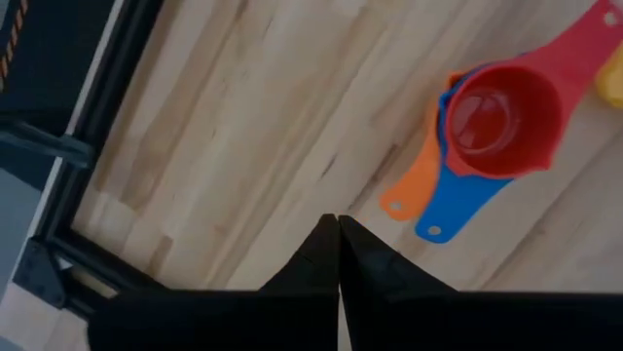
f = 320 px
Seen from the camera, the point at column 458, row 182 lies at a depth of 22.3 cm.
From where the picture was taken, the point at column 20, row 139 is about 27.2 cm away.
The nearer to the camera, of the point at column 320, row 107 and the point at column 465, row 182, is the point at column 465, row 182.
The point at column 320, row 107 lies at a distance from the point at column 502, row 272 of about 22.8 cm.
